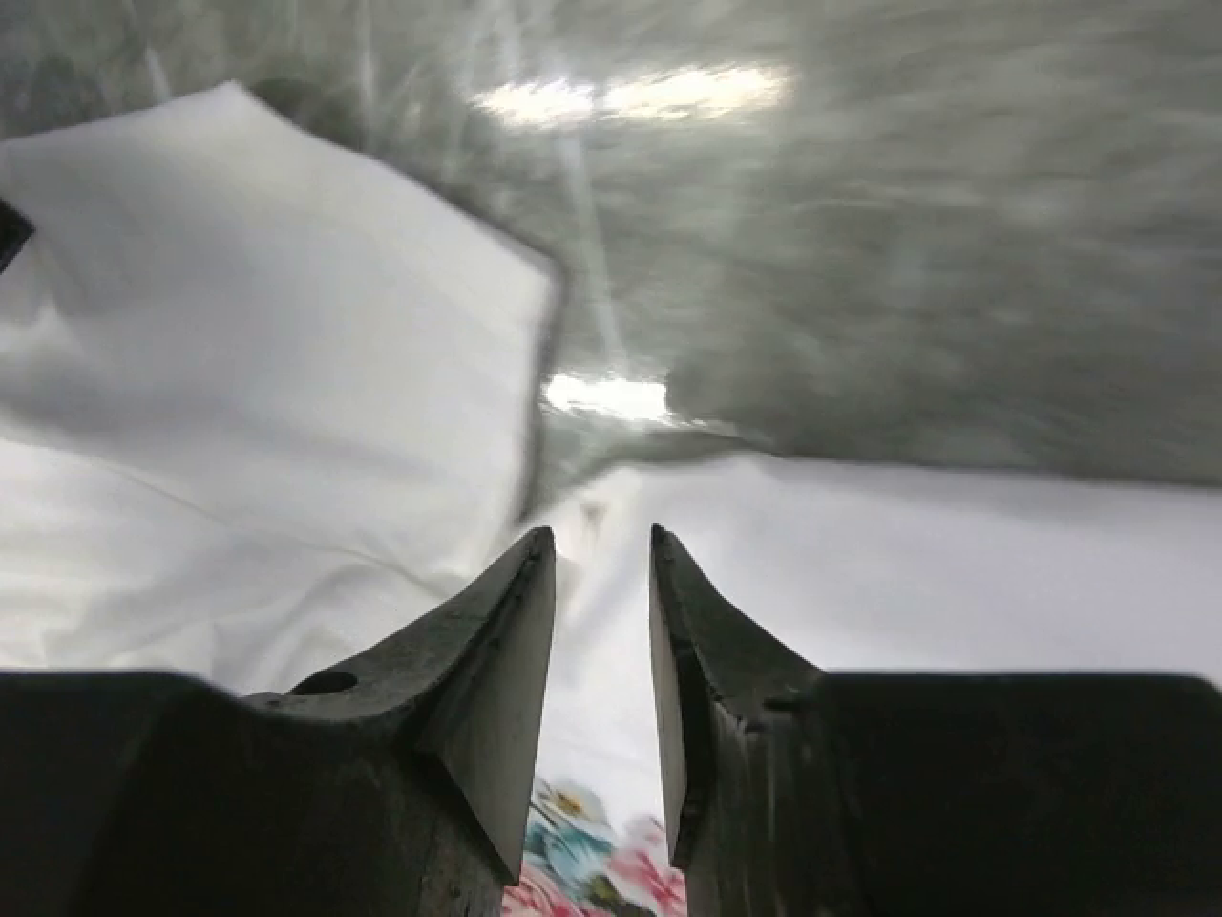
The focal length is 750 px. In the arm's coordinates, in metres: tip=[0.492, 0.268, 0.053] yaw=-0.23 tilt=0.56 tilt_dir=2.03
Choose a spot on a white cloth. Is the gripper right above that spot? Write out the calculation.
White cloth: pixel (270, 352)
Where the gripper would land: (661, 471)
Gap right in the image ~ -0.114 m
Gap up in the image ~ 0.017 m
Image right, in the arm's axes = (cos(yaw), sin(yaw)) = (cos(-0.23), sin(-0.23)) = (0.974, -0.228)
Image up, in the arm's axes = (-sin(yaw), cos(yaw)) = (0.228, 0.974)
Move = gap right * image right + gap up * image up = -0.114 * (0.974, -0.228) + 0.017 * (0.228, 0.974) = (-0.107, 0.043) m
Target = tip + move = (0.492, 0.268) + (-0.107, 0.043) = (0.385, 0.311) m
Distance to move = sqrt((-0.107)**2 + 0.043**2) = 0.115 m
Lined up (within 0.02 m)? 0.115 >= 0.02, so no
